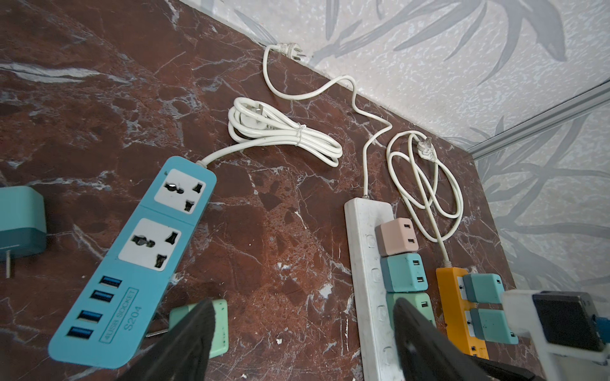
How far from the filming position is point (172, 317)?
0.175 m

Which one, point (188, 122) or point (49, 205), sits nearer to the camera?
point (49, 205)

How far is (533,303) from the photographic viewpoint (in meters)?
0.164

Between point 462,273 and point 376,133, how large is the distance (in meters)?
0.287

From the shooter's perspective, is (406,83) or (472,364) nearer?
(472,364)

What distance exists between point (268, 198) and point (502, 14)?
1.653ft

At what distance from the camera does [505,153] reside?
0.641 metres

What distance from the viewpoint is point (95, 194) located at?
0.197 metres

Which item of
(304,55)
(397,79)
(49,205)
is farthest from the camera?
(397,79)

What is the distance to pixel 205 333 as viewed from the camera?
87 mm

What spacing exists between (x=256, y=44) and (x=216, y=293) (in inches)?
14.29

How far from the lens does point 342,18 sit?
37.9 centimetres

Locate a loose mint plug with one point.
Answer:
(220,329)

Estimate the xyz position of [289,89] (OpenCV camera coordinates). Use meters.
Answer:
(-0.026, -0.161, 0.369)

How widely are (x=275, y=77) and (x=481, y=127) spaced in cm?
61.4

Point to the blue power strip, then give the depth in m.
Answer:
(132, 264), 0.170 m

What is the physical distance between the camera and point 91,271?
17.9 centimetres

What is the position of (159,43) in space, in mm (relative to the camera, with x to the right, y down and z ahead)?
(-190, -179, 280)

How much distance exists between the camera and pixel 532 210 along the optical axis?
570 mm
